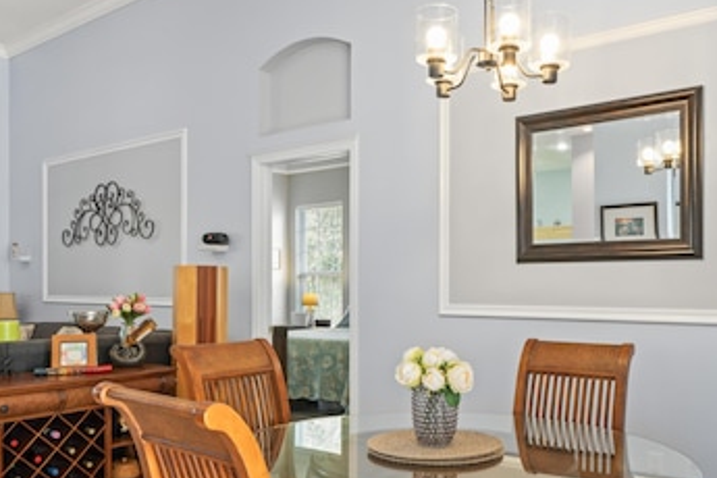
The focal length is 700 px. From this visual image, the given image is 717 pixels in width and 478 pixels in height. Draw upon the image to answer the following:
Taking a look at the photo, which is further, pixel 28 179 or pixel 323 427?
pixel 28 179

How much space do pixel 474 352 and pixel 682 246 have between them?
1147 millimetres

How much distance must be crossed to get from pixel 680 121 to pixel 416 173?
4.51 feet

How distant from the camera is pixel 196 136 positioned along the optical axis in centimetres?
516

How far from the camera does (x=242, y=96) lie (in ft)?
15.9

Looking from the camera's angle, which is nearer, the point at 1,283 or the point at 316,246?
the point at 1,283

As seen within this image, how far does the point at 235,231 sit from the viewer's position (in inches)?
189

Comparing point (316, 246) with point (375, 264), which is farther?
point (316, 246)

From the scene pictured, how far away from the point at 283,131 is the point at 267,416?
238 cm

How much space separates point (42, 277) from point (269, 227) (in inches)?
119

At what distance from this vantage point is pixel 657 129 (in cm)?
292

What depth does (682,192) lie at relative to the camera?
111 inches

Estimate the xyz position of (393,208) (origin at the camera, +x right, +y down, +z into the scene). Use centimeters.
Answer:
(20, -16, 385)

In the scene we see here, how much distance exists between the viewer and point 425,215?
370 cm

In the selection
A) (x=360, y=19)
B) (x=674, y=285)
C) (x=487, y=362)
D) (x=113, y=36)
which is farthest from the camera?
(x=113, y=36)

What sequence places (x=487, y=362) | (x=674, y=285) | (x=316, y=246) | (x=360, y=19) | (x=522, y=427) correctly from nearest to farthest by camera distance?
(x=522, y=427) → (x=674, y=285) → (x=487, y=362) → (x=360, y=19) → (x=316, y=246)

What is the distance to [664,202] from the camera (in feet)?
9.43

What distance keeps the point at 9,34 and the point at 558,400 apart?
20.9ft

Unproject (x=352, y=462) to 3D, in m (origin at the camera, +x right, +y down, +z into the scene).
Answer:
(-0.02, 0.64, 1.96)

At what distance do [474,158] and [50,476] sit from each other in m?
2.75

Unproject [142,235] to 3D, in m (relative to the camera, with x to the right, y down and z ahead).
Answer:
(-1.68, -0.01, 5.61)

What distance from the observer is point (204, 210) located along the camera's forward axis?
5.05m

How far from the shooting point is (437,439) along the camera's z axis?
2.00 meters
